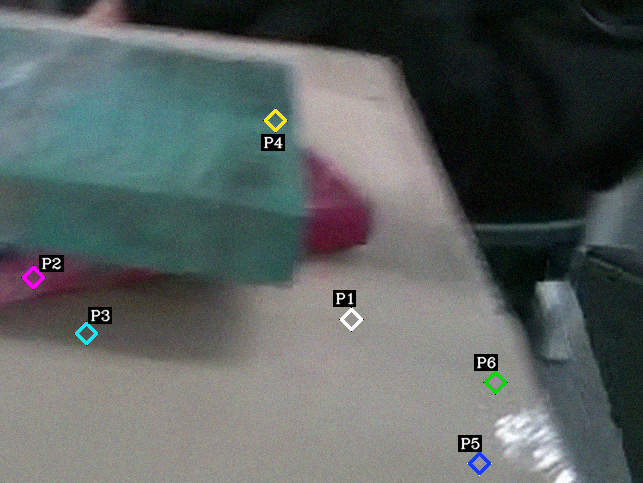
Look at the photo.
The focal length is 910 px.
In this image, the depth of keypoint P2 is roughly 32.7 centimeters.
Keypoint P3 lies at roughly 32.3 centimeters from the camera.
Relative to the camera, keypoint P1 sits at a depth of 36.7 centimeters.
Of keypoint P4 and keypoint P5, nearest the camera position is keypoint P5.
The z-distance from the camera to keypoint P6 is 34.8 centimeters.
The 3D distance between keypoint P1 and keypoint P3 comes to 10.6 centimeters.
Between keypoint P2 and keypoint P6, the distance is 17.6 centimeters.
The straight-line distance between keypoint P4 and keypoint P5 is 15.8 centimeters.
